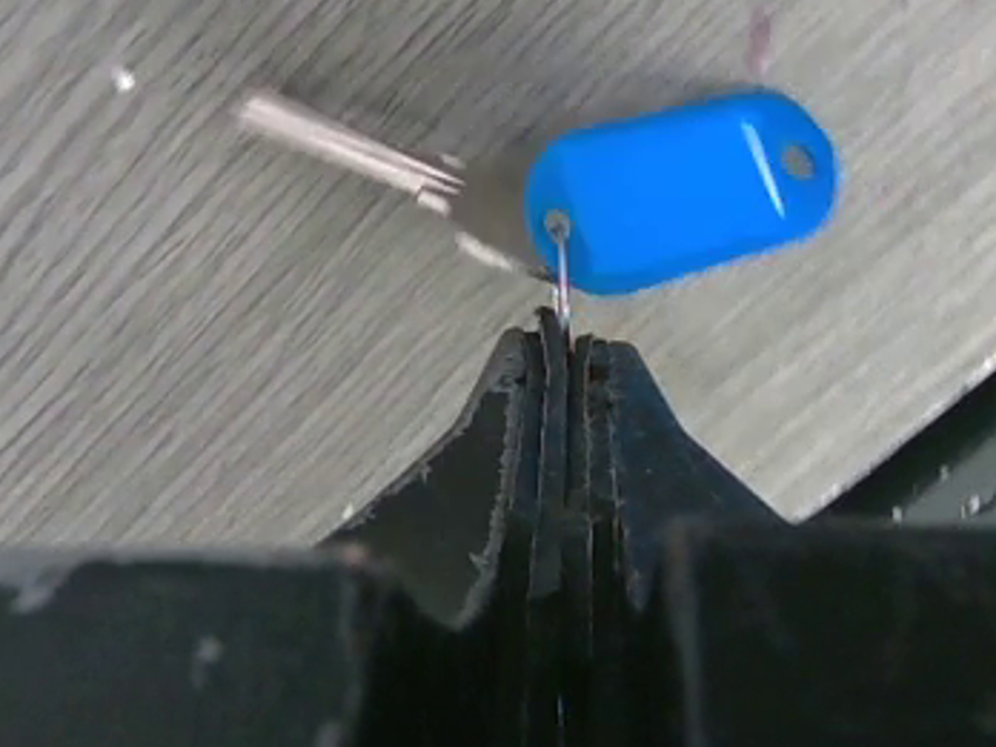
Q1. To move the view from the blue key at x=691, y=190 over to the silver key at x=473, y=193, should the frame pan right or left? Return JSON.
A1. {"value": "left"}

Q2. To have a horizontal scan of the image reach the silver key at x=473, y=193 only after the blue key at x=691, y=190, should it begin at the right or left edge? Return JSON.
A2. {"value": "right"}

